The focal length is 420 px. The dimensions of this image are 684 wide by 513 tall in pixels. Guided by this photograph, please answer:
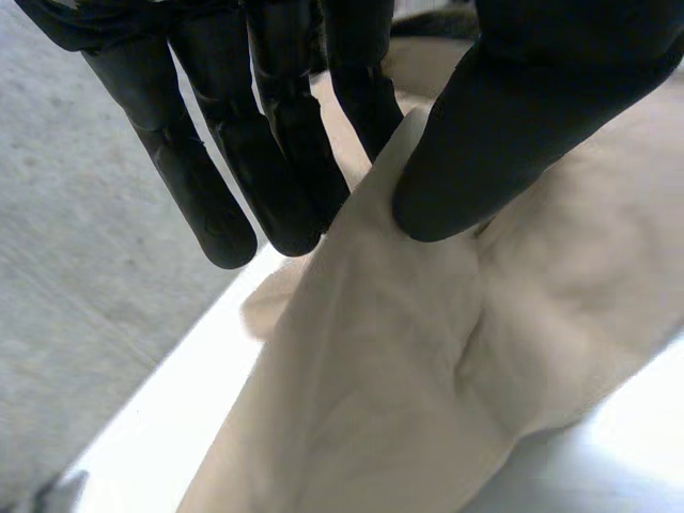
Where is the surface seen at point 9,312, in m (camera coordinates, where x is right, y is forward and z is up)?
(-0.472, 0.587, -0.074)

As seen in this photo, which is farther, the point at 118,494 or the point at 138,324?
the point at 138,324

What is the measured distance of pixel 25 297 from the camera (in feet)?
1.971

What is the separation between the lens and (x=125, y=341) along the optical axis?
2.219 ft

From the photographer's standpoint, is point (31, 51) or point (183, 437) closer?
point (183, 437)

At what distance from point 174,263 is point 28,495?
0.386m

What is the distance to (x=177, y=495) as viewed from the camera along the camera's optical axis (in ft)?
1.236

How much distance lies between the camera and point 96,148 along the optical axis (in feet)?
2.214

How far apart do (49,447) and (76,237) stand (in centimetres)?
31.0

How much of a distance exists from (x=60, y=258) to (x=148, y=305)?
14.7cm

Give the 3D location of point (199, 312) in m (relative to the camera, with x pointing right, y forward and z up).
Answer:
(-0.259, 0.755, -0.095)

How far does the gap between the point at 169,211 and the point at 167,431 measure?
393 millimetres

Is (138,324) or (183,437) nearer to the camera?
(183,437)

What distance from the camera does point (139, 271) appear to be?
70.0cm

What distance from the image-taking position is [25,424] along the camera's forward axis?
1.928 ft

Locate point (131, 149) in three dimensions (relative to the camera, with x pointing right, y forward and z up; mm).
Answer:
(-358, 708, 189)

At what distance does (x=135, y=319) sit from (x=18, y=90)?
1.257ft

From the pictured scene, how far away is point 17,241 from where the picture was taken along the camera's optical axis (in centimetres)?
60.1

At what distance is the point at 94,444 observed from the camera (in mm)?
625

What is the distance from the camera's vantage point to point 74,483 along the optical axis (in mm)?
552

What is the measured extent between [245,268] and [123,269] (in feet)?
0.698
